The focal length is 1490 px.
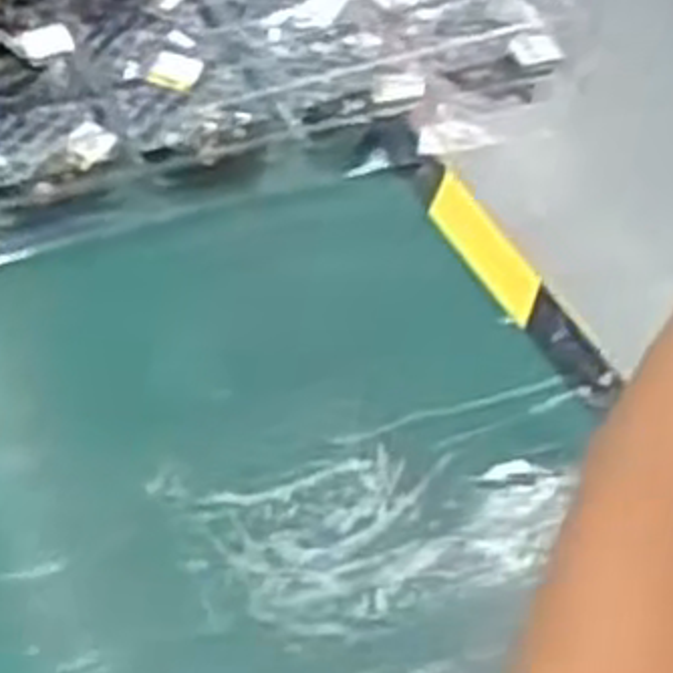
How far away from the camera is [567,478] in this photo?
51.4 cm

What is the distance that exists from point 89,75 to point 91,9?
0.158 ft

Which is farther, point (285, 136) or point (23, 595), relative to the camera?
point (285, 136)

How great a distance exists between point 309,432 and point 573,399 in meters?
0.096

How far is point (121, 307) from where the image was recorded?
1.901ft

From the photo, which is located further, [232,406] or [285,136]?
[285,136]

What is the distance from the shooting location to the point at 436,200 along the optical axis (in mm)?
620

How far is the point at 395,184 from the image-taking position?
635 millimetres

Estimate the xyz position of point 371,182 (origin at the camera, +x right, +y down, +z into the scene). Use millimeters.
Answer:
(15, -66, 634)

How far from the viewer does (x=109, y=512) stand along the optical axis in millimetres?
507

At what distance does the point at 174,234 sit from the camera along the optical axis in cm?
60.9

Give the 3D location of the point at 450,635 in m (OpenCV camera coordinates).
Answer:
(0.035, 0.094, 0.472)

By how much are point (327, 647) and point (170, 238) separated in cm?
20.7

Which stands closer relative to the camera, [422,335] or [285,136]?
[422,335]

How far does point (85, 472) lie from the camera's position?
1.717 feet

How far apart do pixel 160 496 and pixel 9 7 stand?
0.281m

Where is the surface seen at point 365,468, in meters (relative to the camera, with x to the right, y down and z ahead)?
(0.010, 0.046, 0.522)

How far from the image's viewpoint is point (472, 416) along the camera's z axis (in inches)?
21.23

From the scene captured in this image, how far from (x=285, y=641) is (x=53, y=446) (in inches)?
4.68

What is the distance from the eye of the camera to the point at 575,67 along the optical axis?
66.8 centimetres

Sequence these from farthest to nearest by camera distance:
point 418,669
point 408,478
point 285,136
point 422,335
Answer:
point 285,136 → point 422,335 → point 408,478 → point 418,669

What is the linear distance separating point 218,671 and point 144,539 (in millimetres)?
58

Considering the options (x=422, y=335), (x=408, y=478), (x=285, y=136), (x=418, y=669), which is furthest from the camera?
(x=285, y=136)
